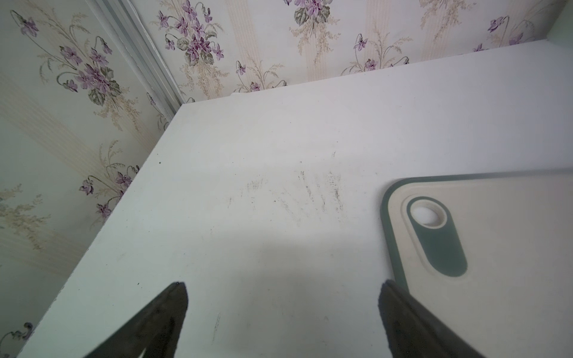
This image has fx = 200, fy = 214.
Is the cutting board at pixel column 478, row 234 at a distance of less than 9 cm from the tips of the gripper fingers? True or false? False.
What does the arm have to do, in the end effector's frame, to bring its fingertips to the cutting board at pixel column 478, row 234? Right by 15.4 cm; down by 2.2 cm; forward by 6.0 cm.
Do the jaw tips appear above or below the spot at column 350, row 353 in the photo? Above.
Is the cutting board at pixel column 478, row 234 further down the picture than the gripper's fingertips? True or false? False.
